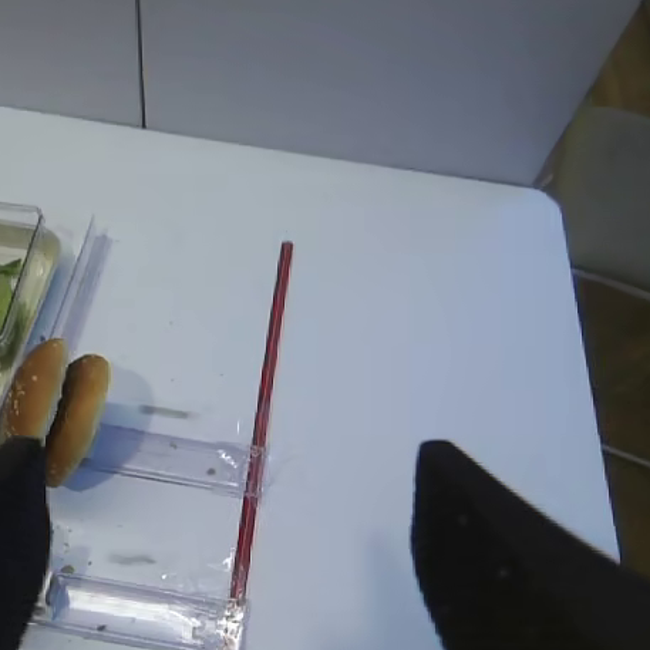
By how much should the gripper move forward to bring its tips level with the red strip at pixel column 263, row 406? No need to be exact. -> 38 centimetres.
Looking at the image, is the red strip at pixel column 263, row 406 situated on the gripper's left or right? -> Right.
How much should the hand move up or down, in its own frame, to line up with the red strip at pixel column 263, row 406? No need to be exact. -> Down: 21 centimetres.
